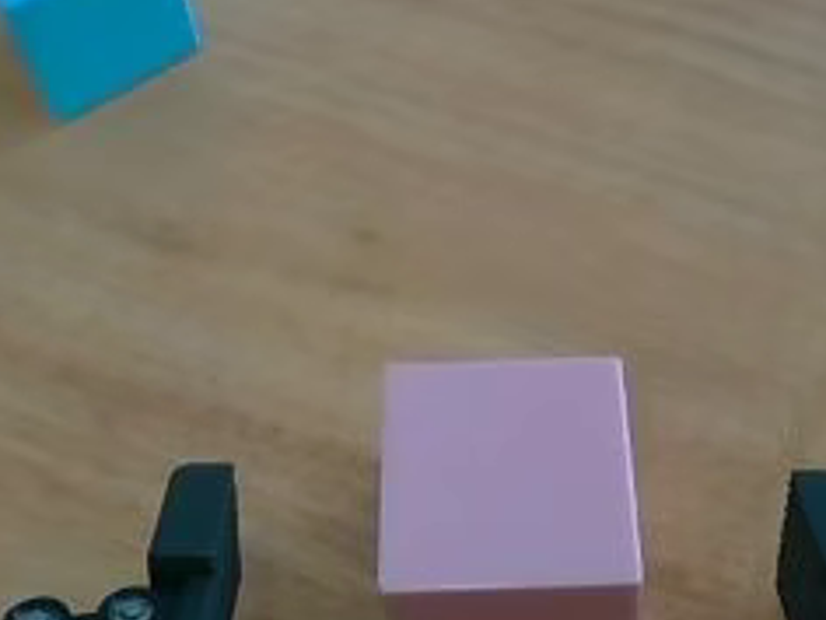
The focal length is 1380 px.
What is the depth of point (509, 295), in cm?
21.5
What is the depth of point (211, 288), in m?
0.221
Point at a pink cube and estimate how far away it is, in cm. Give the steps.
Location: (505, 460)
Edges: (384, 522), (636, 514)
Apparent span = √((636 - 384)² + (522 - 514)²) = 252 px
Real span ≈ 2.9 cm
Depth = focal length × real span / apparent span = 1380 × 2.9 / 252 = 15.9 cm
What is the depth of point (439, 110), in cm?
24.0
